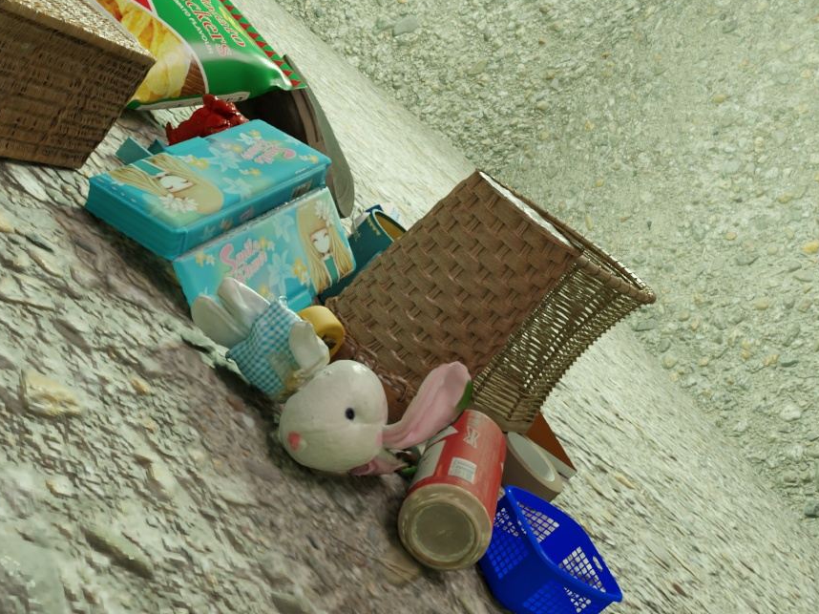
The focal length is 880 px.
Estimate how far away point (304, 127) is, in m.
0.98
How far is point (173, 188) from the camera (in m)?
0.82
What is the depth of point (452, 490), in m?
0.65
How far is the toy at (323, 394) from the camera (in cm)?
61.5
